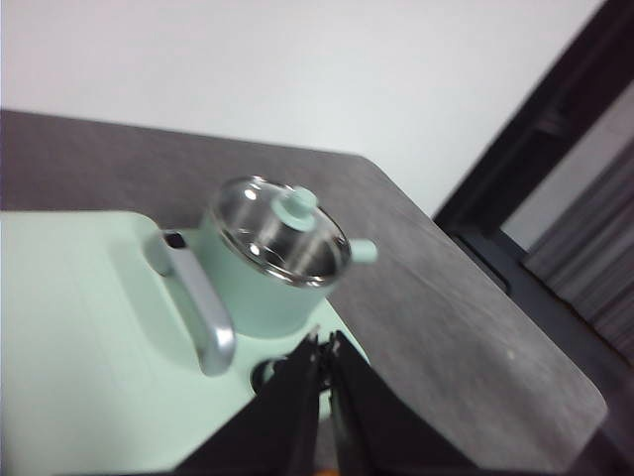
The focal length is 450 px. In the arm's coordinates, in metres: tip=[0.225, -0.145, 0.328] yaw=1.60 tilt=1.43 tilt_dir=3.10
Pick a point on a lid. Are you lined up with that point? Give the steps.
Lid: pixel (271, 222)
Spot straight below the gripper: below the picture
Offset right in the picture ≈ 0.006 m
Offset up in the picture ≈ 0.322 m
Picture right, in the arm's axes = (cos(yaw), sin(yaw)) = (cos(1.60), sin(1.60)) = (-0.029, 1.000)
Picture up, in the arm's axes = (-sin(yaw), cos(yaw)) = (-1.000, -0.029)
Move = offset right × picture right + offset up × picture up = 0.006 × (-0.029, 1.000) + 0.322 × (-1.000, -0.029) = (-0.322, -0.003) m
Goal = tip + move = (0.225, -0.145) + (-0.322, -0.003) = (-0.097, -0.148) m
Length of the move = √((-0.322)² + (-0.003)²) = 0.322 m
Lined up (within 0.02 m)? 0.322 ≥ 0.02, so no
